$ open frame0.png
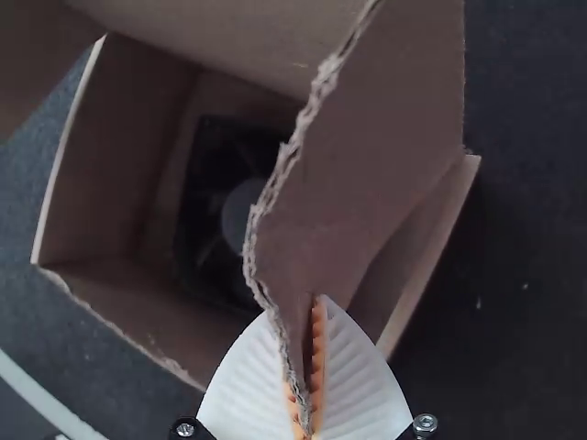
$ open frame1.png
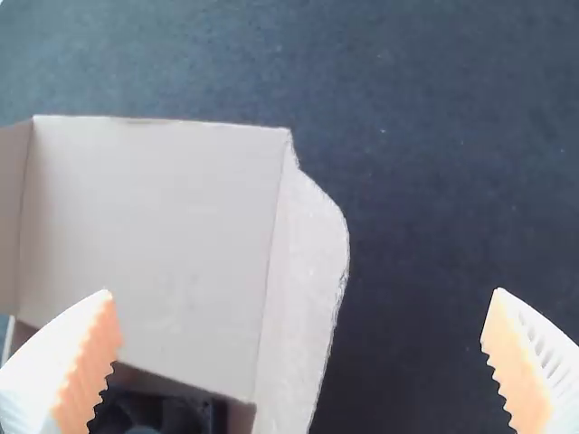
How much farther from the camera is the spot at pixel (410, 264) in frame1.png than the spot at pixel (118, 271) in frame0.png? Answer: 68 millimeters
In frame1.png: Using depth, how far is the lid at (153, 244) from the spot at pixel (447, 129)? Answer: 239 millimeters
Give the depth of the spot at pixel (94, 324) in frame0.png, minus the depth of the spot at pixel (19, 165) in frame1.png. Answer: 95 millimeters
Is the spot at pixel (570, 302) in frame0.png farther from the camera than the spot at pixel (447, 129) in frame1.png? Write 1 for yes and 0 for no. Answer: 0
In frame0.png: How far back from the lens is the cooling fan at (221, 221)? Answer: 252 millimeters
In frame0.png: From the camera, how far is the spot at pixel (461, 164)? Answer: 175 millimeters
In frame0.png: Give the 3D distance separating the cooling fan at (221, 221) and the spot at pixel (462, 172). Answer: 126 millimeters
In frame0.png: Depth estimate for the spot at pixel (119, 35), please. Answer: 211 millimeters
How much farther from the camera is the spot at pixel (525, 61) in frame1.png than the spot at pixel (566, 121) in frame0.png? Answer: 147 millimeters
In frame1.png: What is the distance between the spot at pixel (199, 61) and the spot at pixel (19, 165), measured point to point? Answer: 233 millimeters
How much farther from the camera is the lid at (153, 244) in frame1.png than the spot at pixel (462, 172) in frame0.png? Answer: 49 millimeters
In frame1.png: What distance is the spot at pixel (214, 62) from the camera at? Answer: 420 millimeters
